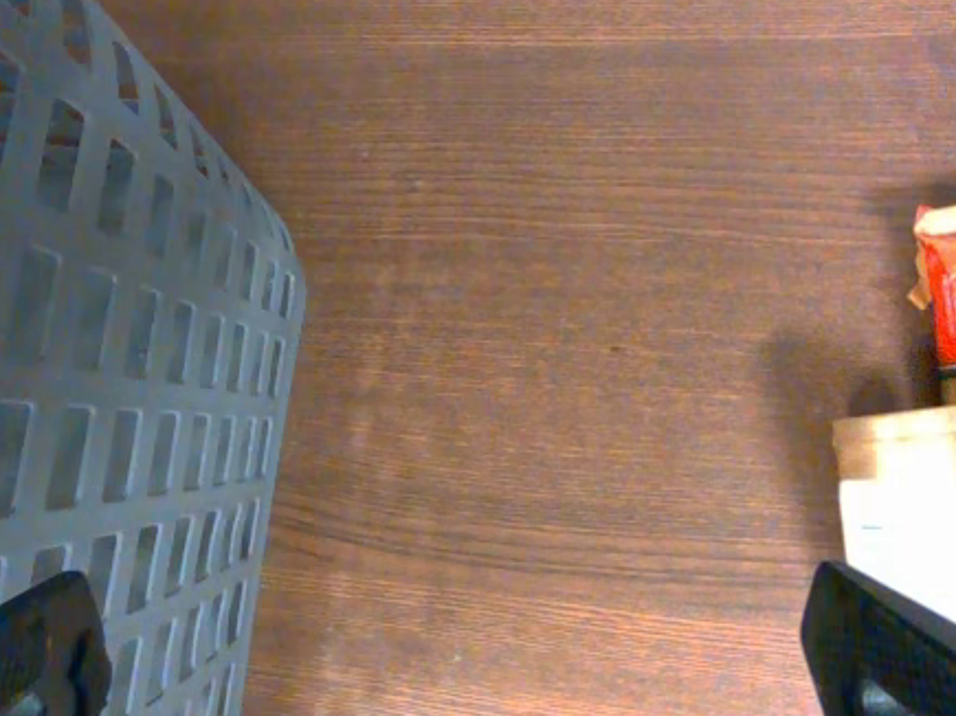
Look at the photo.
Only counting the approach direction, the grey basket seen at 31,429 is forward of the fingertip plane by 75 millimeters.
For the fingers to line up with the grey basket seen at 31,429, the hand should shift 102 millimeters to the left.
